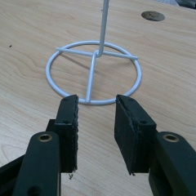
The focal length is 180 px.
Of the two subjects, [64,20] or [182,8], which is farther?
[182,8]

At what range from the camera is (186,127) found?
202 millimetres

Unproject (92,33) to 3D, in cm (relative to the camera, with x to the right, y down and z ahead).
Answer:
(-1.0, -11.6, 32.1)

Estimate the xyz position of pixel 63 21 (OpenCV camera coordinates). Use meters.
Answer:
(-0.069, -0.151, 0.345)

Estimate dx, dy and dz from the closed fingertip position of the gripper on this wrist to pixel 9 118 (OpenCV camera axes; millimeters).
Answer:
(-97, 15, 77)

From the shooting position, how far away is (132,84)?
241 millimetres

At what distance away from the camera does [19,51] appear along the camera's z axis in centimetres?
27.2

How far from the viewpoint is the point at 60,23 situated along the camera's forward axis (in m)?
0.34

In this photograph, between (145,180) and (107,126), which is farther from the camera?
(107,126)

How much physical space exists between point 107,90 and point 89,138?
0.07m

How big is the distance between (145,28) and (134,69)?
13.1 centimetres

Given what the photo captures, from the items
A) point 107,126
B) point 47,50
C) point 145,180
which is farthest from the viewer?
point 47,50

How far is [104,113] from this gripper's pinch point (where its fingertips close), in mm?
94

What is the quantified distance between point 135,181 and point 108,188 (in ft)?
0.08

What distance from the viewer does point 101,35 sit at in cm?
20.9

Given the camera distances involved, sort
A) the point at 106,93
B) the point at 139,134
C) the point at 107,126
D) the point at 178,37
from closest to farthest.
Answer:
the point at 139,134, the point at 107,126, the point at 106,93, the point at 178,37

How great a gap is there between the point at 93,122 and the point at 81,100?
3.1 centimetres

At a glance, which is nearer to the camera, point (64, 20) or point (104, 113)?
point (104, 113)

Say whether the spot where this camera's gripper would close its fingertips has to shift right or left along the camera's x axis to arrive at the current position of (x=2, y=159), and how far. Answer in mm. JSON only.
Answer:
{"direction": "left", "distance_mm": 88}

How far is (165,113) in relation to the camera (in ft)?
0.70

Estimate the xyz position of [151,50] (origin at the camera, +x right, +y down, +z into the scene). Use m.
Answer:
(0.086, -0.076, 0.297)

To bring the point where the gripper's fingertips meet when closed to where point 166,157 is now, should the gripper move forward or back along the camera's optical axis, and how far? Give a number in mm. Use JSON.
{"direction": "back", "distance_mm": 49}

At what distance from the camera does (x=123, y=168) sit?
0.17m

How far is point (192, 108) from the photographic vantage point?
0.22 metres

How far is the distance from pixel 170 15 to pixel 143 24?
7.5 cm

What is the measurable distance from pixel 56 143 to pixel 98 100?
153mm

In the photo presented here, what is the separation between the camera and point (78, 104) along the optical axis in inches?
8.30
